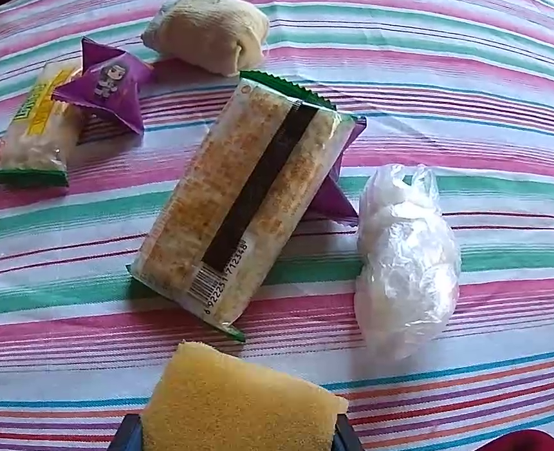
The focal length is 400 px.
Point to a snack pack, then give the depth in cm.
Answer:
[38, 132], 19.0 cm

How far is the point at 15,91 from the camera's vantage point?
0.24 metres

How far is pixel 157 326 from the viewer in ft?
0.52

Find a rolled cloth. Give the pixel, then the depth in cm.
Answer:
(210, 31), 21.5 cm

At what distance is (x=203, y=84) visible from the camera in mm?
237

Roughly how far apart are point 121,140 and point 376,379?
0.18 meters

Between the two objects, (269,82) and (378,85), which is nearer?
(269,82)

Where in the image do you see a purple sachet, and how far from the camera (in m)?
[107,84], 0.193 m

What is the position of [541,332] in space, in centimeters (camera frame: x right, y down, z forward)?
(13.5, 4.4, 16.3)

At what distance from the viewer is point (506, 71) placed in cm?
26.9

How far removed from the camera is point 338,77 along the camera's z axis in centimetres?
24.5

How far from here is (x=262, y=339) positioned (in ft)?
0.52

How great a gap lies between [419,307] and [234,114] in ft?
0.34

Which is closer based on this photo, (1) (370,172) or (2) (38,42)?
(1) (370,172)

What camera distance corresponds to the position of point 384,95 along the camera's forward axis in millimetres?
238

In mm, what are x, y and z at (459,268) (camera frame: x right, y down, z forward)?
(71, 13, 143)

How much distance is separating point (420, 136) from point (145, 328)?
0.18 m

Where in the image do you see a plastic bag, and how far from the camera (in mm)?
(405, 263), 134 mm

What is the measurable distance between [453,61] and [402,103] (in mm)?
81

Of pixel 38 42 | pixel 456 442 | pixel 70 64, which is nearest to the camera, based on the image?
pixel 456 442

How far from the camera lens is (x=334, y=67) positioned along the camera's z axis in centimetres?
25.0

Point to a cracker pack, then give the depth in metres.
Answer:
(245, 209), 0.148 metres
